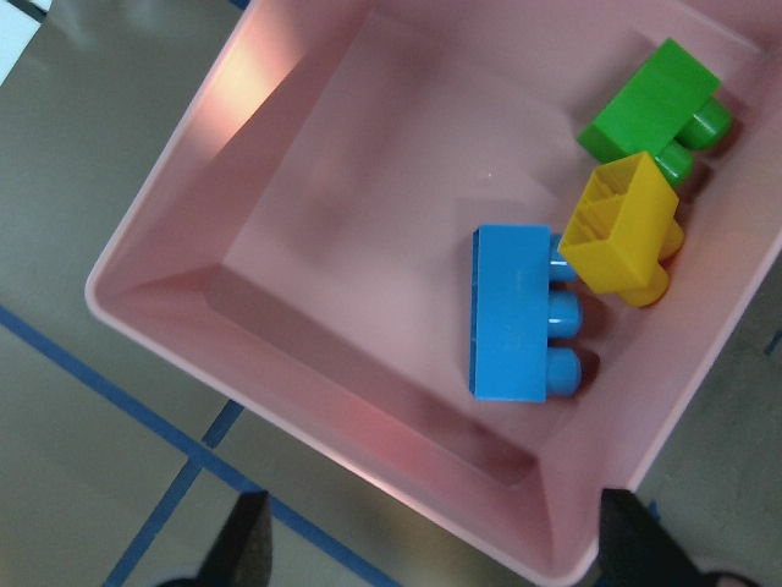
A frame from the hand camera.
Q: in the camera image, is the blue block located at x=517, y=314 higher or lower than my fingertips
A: higher
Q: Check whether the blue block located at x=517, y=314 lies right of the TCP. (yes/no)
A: yes
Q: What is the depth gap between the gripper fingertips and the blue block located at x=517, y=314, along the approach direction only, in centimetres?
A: 16.1 centimetres
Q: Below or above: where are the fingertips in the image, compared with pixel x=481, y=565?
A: above
